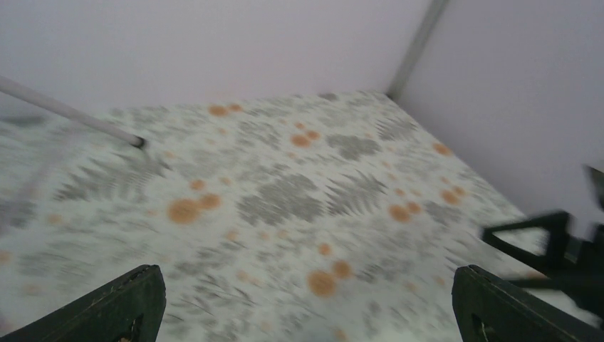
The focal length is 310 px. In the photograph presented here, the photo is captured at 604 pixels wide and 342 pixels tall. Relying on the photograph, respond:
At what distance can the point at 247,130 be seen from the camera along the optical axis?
24.60 inches

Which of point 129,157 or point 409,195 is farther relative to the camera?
point 409,195

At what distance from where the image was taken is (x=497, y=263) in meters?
0.526

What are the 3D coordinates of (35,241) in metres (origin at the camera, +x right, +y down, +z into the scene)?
(-0.321, 0.086, 0.367)

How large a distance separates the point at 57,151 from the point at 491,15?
0.893 metres

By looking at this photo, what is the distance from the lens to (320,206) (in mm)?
522

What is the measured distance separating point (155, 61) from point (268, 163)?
0.264 m

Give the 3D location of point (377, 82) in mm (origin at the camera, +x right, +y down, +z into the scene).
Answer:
(209, -246, 863)

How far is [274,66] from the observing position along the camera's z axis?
25.97 inches

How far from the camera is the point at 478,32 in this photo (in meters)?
0.717

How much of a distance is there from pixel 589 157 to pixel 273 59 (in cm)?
65.4

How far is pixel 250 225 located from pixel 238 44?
34.7cm

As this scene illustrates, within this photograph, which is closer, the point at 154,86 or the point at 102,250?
the point at 102,250

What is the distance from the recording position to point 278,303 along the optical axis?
38.5 centimetres

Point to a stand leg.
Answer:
(72,114)

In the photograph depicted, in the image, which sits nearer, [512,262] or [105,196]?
[105,196]

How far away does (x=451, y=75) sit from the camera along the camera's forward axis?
2.602 feet

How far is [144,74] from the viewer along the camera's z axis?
0.537 meters
